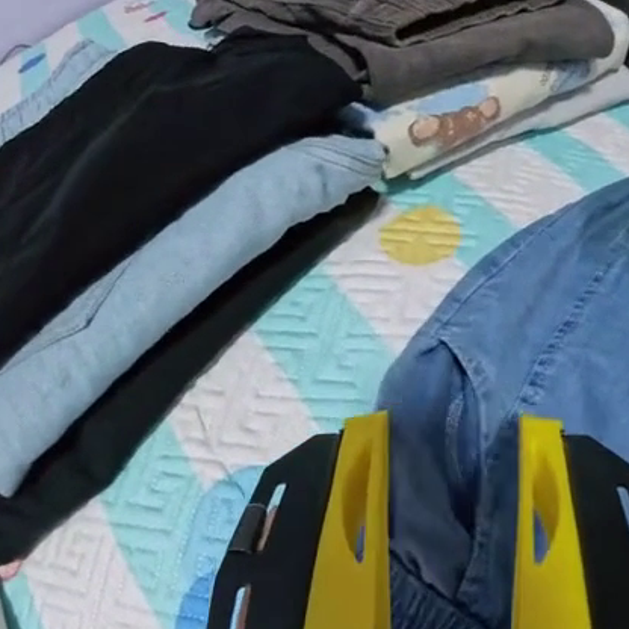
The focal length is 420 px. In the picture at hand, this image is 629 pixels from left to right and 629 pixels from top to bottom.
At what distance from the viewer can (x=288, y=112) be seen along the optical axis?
0.295 metres

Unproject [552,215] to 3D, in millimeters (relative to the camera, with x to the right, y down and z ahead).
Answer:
(185, -90, 308)

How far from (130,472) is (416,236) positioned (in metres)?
0.274

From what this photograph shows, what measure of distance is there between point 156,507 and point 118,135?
24.8 cm

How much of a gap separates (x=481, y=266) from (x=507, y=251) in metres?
0.024

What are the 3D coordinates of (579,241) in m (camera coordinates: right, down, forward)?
(0.191, -0.064, 0.276)

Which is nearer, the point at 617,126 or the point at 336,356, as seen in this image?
the point at 336,356

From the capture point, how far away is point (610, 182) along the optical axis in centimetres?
35.9

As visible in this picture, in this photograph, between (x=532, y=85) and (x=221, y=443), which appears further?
(x=532, y=85)

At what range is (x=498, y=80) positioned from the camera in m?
0.335

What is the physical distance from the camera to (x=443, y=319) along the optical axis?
0.251 metres

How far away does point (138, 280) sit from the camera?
0.274 metres

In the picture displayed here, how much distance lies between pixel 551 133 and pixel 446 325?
0.315 metres

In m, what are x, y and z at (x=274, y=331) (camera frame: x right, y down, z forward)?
(-0.029, 0.012, 0.312)

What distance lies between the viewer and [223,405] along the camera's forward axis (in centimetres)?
28.7

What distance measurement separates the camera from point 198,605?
216mm

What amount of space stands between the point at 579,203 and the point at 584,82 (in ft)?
0.649

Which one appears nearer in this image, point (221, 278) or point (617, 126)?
point (221, 278)

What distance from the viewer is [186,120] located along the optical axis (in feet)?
0.943

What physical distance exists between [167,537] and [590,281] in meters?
0.328

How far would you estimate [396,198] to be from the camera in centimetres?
36.5
